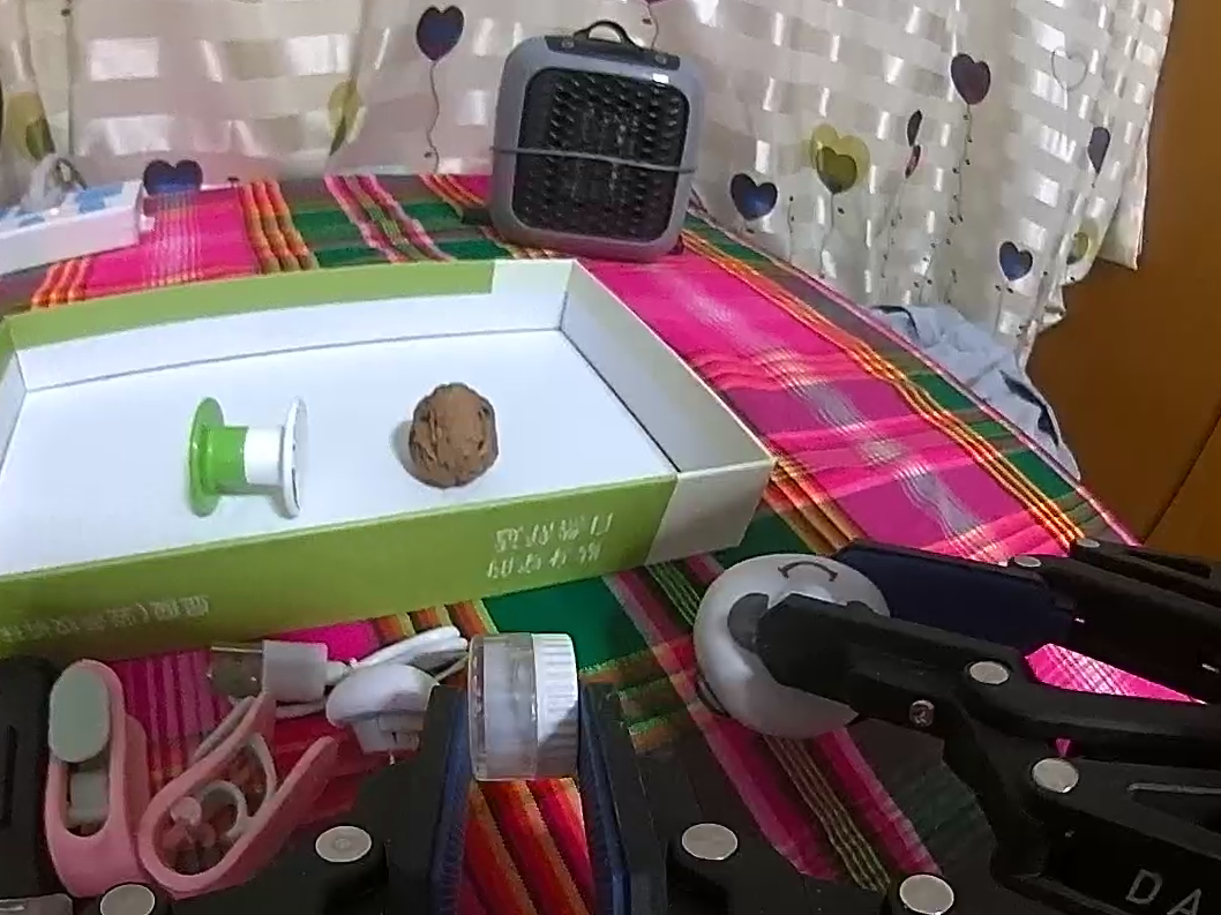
the white cap est. width: 18 mm.
the plaid-covered desk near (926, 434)/the green spool closer to camera: The green spool.
farther one between the green-and-white box and the white cap: The green-and-white box.
the walnut depth estimate: 211 mm.
